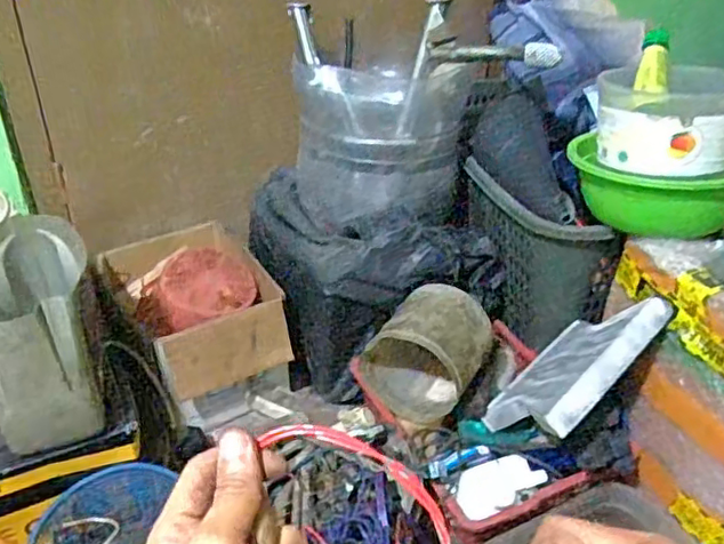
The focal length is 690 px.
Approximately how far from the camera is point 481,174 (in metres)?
1.002

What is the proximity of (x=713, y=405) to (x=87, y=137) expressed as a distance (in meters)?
0.906

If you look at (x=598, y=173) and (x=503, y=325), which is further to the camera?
(x=503, y=325)

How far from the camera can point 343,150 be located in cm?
98.8

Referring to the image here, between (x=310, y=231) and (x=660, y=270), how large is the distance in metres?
0.491

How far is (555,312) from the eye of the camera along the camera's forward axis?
3.234 feet

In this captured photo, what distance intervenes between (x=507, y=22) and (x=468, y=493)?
0.723 metres

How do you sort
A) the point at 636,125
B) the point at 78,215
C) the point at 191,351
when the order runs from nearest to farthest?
the point at 636,125, the point at 191,351, the point at 78,215

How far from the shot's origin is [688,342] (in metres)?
0.756

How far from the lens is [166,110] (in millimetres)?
1075

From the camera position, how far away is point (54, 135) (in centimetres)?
98.6

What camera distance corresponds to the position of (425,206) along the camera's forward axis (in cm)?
96.9

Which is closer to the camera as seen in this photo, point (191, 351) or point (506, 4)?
point (191, 351)

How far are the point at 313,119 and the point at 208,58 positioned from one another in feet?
0.761

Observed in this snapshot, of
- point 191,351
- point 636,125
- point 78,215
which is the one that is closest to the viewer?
point 636,125

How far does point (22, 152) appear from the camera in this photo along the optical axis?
965mm

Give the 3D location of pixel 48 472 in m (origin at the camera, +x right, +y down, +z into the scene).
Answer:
(-0.358, 0.229, 0.783)

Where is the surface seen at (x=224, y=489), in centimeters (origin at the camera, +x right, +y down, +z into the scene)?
(-5.8, 9.2, 29.0)

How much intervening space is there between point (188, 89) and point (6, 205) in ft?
1.087

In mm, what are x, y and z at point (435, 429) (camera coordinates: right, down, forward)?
(99, 210, 918)

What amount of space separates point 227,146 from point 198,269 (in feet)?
0.717

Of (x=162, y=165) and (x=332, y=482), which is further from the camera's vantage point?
(x=162, y=165)

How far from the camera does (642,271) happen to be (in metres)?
0.803
